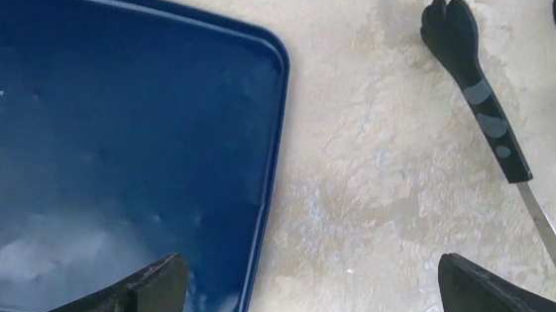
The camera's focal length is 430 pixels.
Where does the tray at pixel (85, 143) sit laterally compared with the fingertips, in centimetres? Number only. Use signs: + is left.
12.7
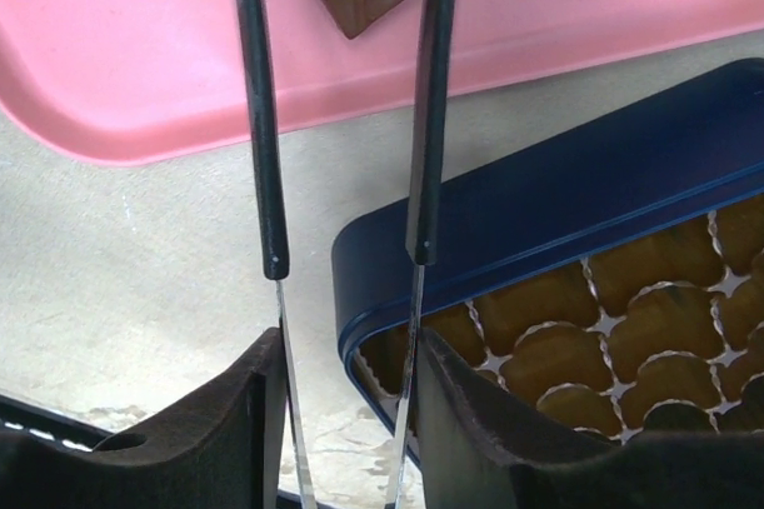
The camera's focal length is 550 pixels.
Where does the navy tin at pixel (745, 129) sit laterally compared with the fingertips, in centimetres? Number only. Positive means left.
-12.1
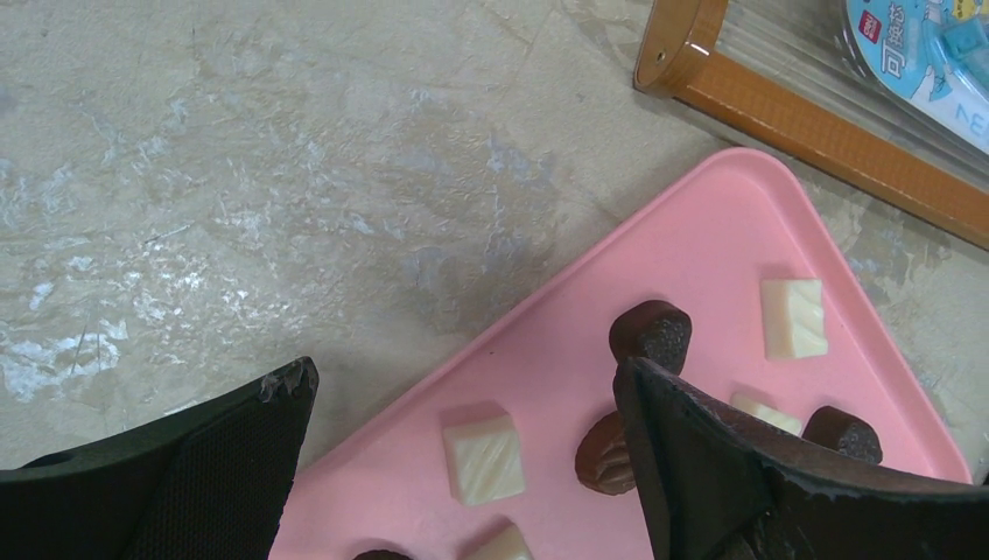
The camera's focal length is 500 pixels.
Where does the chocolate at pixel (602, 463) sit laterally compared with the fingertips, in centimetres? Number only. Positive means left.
-4.5
